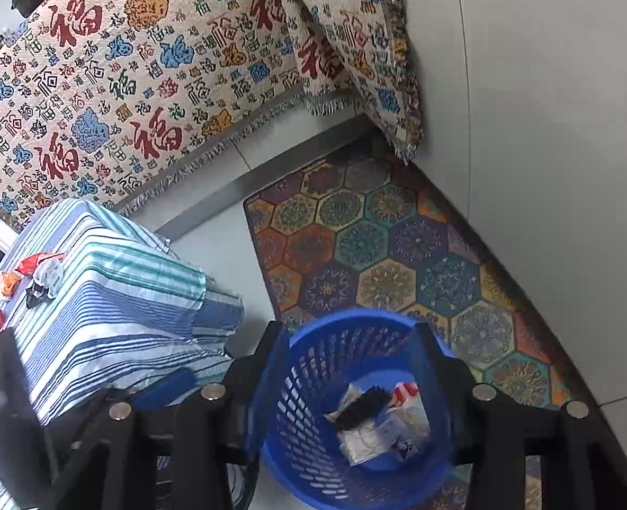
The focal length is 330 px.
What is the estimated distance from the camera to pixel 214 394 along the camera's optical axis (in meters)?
0.076

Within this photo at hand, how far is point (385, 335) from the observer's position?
41.7 centimetres

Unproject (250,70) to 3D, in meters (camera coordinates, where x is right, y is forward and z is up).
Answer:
(-0.148, 0.624, 0.401)

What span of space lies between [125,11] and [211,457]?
2.341ft

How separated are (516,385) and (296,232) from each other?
0.604 m

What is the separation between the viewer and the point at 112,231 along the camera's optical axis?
1.206 feet

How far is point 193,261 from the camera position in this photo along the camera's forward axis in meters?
0.899

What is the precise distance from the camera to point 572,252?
28.2cm

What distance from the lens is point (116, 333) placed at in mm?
284

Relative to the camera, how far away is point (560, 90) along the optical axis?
19.1 centimetres

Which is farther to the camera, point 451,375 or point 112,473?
point 451,375

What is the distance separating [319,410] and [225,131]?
2.060 ft

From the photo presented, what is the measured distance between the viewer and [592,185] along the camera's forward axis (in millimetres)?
210

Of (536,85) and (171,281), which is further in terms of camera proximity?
(171,281)

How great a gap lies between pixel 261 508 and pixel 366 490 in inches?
12.41

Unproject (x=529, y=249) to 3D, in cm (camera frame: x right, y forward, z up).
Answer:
(29.9, 38.0, 0.5)

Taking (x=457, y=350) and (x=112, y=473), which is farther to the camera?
(x=457, y=350)

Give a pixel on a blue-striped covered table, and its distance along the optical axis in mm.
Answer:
[130, 300], 349 mm
